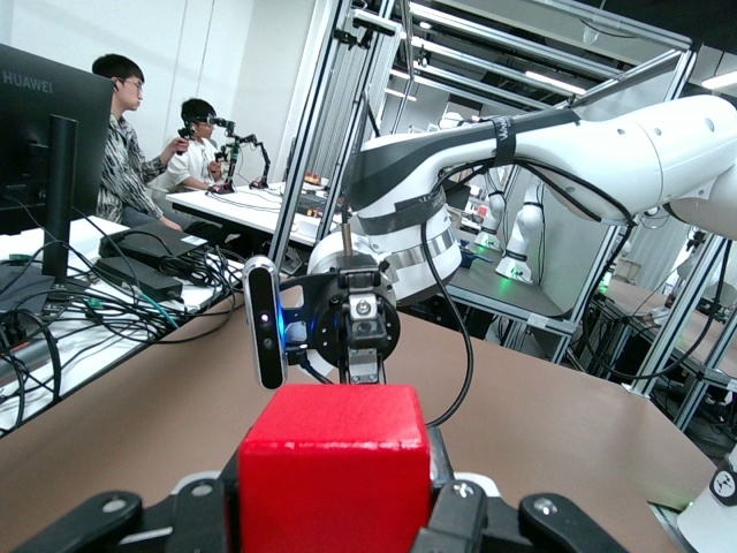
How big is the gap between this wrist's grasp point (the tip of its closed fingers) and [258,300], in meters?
0.231

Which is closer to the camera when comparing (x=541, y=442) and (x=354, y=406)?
(x=354, y=406)

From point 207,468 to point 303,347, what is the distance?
28.7 cm

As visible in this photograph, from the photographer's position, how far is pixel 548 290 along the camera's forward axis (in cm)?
247.3

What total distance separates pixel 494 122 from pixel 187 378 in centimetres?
61.1

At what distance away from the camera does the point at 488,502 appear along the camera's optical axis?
112 mm

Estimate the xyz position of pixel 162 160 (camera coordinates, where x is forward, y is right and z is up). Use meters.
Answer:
(2.543, -1.198, 0.692)

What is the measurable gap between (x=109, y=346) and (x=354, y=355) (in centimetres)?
57.0

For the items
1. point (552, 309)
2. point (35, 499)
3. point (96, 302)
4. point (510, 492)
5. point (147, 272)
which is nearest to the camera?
point (35, 499)

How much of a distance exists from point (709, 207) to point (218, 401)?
70.2 centimetres

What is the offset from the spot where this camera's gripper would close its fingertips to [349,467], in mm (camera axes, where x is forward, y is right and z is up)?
(-50, 5, 15)

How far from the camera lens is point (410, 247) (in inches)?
18.36

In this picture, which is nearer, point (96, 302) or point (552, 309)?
point (96, 302)

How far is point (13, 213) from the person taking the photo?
778mm

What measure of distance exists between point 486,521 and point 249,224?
6.603ft

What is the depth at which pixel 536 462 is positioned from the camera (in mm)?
818

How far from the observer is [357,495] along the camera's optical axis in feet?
0.375

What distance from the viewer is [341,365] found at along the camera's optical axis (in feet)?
1.280

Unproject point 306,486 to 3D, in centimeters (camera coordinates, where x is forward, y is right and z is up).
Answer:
(11.4, -1.7, -5.3)

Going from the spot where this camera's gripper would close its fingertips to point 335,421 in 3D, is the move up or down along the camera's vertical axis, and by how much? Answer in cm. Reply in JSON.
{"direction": "up", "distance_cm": 2.2}

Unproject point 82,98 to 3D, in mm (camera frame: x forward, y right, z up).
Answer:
(888, -582, 368)

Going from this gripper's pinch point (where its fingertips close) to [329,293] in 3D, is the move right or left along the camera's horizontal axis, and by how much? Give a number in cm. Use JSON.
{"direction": "left", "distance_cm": 2.6}

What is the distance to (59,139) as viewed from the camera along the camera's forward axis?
0.778m

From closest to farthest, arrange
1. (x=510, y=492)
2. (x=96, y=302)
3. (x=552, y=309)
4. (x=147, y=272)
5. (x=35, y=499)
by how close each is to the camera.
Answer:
(x=35, y=499) → (x=510, y=492) → (x=96, y=302) → (x=147, y=272) → (x=552, y=309)

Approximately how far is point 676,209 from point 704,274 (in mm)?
1161

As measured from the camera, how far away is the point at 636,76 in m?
1.988
